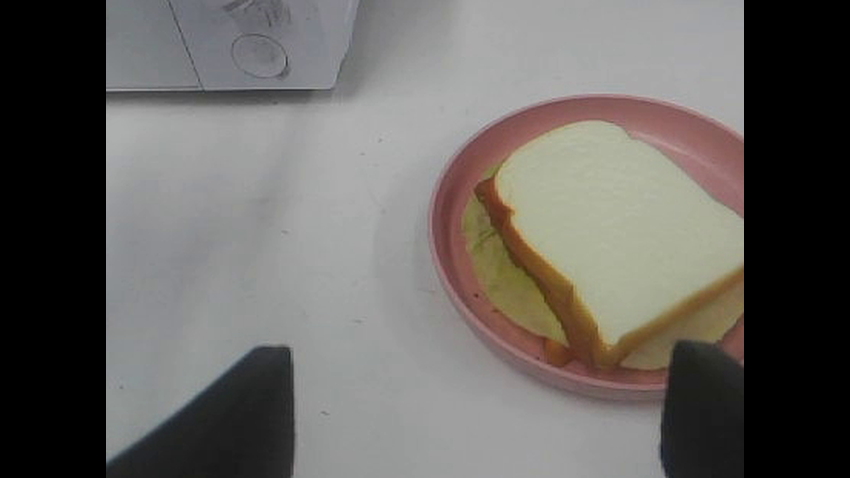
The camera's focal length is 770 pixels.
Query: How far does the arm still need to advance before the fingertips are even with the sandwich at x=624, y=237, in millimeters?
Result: 259 mm
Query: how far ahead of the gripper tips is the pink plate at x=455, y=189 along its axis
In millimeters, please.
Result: 323 mm
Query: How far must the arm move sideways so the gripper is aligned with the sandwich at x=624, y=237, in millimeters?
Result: right: 81 mm
